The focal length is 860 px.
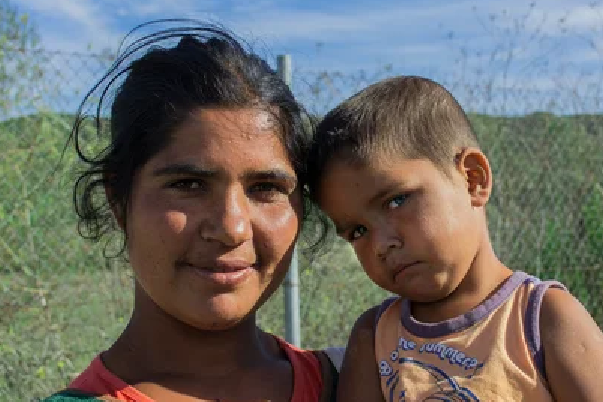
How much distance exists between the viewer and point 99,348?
4316 millimetres

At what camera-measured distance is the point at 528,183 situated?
5.79 meters

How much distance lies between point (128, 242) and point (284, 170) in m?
0.32

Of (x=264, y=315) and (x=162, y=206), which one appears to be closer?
(x=162, y=206)

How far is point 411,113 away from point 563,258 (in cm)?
440

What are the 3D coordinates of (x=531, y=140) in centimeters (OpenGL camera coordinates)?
(155, 41, -572)

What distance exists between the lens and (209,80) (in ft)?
5.37

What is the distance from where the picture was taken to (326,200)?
188 centimetres

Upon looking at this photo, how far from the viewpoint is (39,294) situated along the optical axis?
4156mm

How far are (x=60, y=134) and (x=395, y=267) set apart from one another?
2.93 m

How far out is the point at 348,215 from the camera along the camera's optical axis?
1858 millimetres

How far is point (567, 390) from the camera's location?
5.39 ft

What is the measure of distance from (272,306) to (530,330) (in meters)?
3.14

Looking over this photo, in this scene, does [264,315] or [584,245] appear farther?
[584,245]

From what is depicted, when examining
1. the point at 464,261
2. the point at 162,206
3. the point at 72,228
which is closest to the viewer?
the point at 162,206

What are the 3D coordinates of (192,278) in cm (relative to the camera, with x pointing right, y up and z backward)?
(-20, -14, -156)

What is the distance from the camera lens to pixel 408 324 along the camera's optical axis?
1.89 metres

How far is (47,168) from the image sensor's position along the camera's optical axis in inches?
172

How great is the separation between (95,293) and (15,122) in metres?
0.93

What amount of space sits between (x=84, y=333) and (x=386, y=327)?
271cm

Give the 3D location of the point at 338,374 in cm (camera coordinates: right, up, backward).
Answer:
(8, -39, -192)

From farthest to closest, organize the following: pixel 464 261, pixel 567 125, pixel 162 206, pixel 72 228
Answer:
pixel 567 125
pixel 72 228
pixel 464 261
pixel 162 206

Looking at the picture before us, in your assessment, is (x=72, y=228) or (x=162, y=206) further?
(x=72, y=228)
